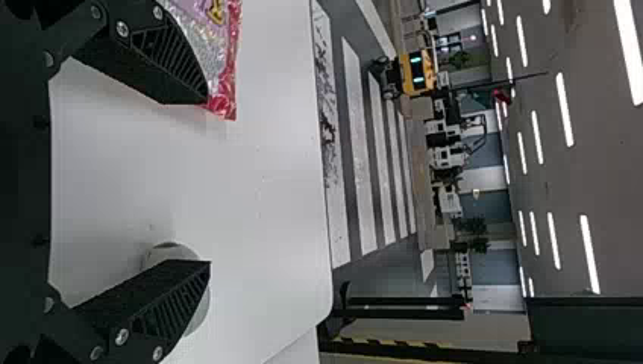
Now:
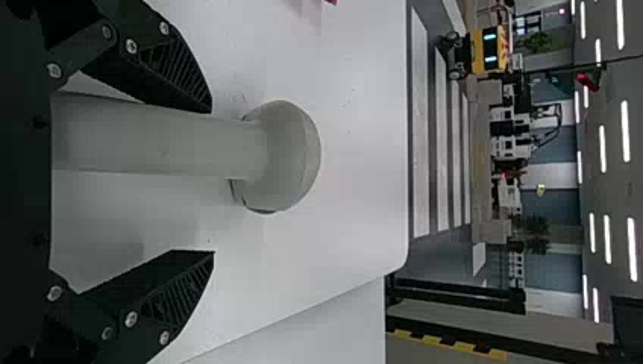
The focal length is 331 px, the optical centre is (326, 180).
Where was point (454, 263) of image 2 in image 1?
[404, 272]
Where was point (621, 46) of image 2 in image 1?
[525, 64]
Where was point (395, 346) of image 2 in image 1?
out of view
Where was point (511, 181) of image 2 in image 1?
[449, 188]
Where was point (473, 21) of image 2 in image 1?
[401, 45]
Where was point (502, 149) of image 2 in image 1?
[439, 159]
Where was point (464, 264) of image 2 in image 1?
[414, 271]
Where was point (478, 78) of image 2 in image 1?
[411, 96]
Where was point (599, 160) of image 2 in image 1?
[521, 163]
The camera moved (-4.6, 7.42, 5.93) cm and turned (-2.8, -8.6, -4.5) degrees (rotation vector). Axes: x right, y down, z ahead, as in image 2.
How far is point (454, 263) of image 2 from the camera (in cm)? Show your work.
Same point in image 1: (404, 272)
Lens distortion: small
Without the rotation = (404, 272) rotated by (2.8, 8.6, 4.5) degrees = (450, 267)
Parallax in x = 450 − 454 = -4 px, too small to triangulate
Depth by eye ≈ 461.9 cm
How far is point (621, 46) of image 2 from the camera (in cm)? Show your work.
Same point in image 1: (525, 64)
Lens distortion: small
Without the rotation = (525, 64) rotated by (2.8, 8.6, 4.5) degrees = (616, 51)
Parallax in x = 616 − 621 = -5 px, too small to triangulate
Depth by eye ≈ 693.7 cm
